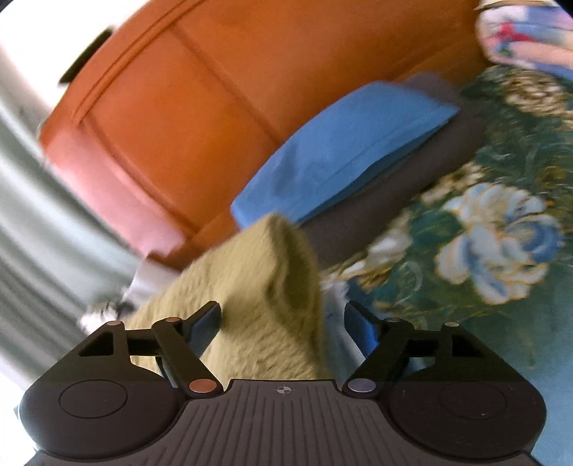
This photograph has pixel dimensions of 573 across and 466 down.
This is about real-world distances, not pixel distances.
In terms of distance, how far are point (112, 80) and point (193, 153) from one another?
26.0 centimetres

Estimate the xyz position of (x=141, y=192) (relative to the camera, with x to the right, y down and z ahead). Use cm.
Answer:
(-30.8, -11.5, 51.7)

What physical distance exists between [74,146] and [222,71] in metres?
0.371

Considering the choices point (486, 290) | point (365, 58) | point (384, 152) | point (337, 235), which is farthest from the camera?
point (365, 58)

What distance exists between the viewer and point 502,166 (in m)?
0.309

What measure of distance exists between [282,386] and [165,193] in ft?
1.811

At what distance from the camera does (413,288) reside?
1.023 feet

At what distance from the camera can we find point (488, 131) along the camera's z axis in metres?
0.360

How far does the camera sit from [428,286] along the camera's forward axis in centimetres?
30.0

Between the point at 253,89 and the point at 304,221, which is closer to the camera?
the point at 304,221

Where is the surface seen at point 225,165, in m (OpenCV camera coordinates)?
(-0.120, -0.165, 0.526)

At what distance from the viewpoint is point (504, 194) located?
28.7 cm

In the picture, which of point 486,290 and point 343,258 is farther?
point 343,258

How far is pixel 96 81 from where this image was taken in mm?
385

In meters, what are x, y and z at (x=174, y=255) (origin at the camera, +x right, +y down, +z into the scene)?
(-0.264, 0.023, 0.614)

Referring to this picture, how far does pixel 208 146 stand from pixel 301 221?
0.274m

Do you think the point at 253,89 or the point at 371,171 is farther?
the point at 253,89

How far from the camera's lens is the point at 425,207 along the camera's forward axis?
37.2 cm

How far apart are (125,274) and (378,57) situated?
3.067 ft

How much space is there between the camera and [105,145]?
45.4cm

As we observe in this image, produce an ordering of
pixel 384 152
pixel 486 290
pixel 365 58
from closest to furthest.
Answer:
pixel 486 290, pixel 384 152, pixel 365 58

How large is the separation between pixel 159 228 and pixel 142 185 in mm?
108

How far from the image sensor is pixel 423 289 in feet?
0.993
